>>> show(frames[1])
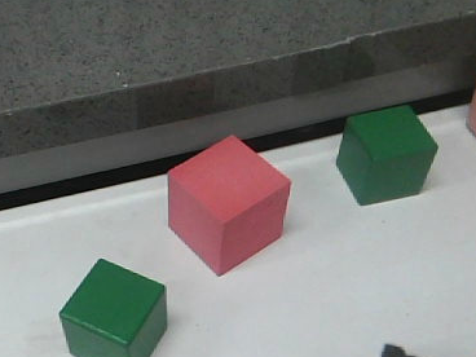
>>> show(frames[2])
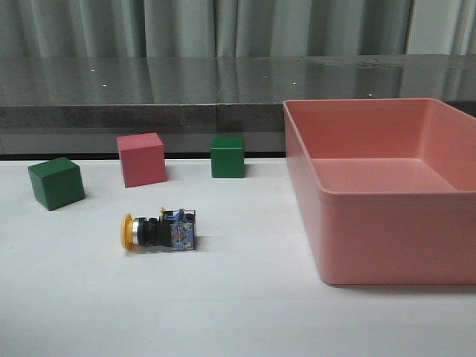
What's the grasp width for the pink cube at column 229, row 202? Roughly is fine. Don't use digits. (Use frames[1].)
Nine centimetres.
